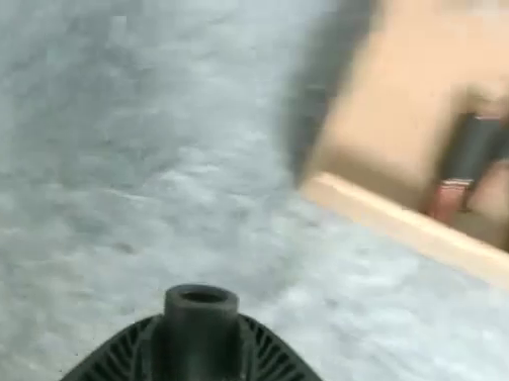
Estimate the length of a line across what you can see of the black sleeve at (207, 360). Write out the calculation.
True size ≈ 2.4 cm
Opposite edges: (148, 363), (242, 359)
Apparent size = √((242 - 148)² + (363 - 359)²) = 94 px
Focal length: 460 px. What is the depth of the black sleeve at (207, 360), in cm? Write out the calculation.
Distance = focal length · true size / apparent size = 460 · 2.4 / 94 = 11.7 cm
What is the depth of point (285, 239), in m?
0.241
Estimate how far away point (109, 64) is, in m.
0.237
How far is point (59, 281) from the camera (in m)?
0.238
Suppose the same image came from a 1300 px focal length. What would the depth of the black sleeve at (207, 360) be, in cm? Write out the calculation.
Distance = focal length · true size / apparent size = 1300 · 2.4 / 94 = 33.2 cm
